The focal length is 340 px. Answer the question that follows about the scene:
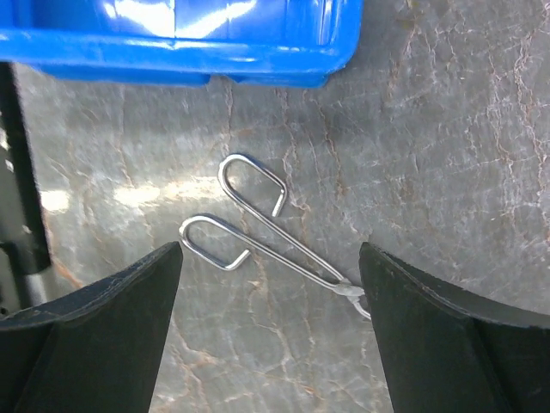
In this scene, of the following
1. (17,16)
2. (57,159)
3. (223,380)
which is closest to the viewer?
(17,16)

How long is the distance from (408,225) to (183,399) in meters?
0.217

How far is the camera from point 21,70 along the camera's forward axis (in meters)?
0.219

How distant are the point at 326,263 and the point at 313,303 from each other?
3.2cm

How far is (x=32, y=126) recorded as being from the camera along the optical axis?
0.226 metres

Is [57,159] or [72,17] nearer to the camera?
[72,17]

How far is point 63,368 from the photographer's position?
0.220ft

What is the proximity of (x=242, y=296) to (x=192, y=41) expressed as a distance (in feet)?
0.558

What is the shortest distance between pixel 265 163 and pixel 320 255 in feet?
0.235

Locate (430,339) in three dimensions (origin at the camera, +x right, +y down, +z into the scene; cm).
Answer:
(4.0, 3.3, 8.4)

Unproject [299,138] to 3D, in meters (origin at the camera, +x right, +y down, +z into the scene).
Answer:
(0.017, -0.043, 0.214)

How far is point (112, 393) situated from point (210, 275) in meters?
0.152

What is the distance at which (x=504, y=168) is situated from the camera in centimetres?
20.8

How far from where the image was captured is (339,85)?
206mm

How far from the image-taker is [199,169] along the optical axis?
223mm

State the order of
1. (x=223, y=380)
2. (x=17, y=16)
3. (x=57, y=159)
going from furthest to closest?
(x=223, y=380), (x=57, y=159), (x=17, y=16)

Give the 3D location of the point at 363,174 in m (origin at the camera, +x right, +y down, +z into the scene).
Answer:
(0.058, -0.021, 0.216)

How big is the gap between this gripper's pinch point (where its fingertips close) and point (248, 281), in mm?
95

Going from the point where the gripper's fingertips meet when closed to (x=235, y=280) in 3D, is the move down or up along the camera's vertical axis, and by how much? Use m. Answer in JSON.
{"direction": "down", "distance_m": 0.031}

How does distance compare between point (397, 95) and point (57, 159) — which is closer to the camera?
point (397, 95)

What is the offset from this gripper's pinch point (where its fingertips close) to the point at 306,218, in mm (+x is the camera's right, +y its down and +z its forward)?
(24, -13, 76)

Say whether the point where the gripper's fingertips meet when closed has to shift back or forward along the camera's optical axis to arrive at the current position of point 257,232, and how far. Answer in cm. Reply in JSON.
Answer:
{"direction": "forward", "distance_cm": 8.1}

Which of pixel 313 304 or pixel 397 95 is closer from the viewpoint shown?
pixel 397 95

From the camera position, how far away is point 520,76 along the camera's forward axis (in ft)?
0.645

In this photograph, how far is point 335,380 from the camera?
0.249 m

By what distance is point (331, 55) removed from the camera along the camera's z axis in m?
0.124

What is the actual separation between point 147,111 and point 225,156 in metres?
0.059
